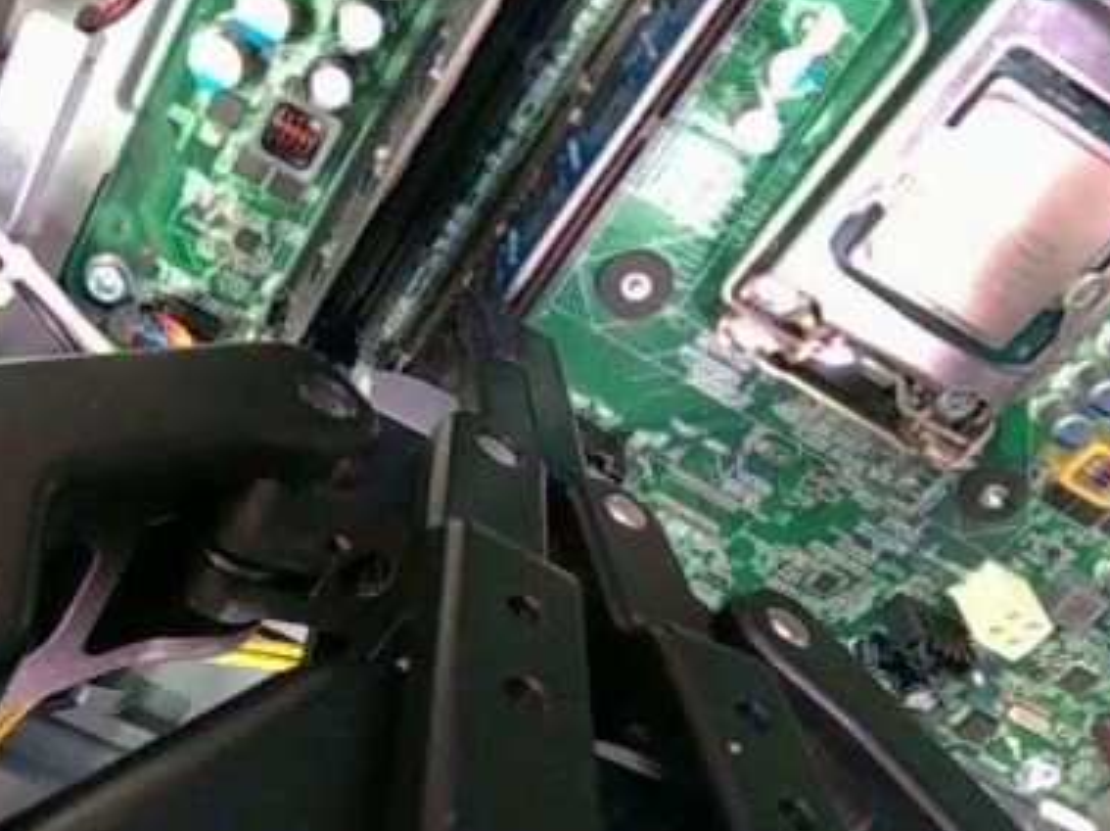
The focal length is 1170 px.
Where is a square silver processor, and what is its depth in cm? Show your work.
Location: (1011, 198)
Endpoints: (938, 314), (1068, 122)
Apparent span = √((1068 − 938)² + (314 − 122)²) = 232 px
Real span ≈ 3.2 cm
Depth = focal length × real span / apparent span = 1170 × 3.2 / 232 = 16.1 cm
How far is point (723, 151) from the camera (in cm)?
17.2
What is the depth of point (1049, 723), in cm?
22.5
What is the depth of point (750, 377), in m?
0.192
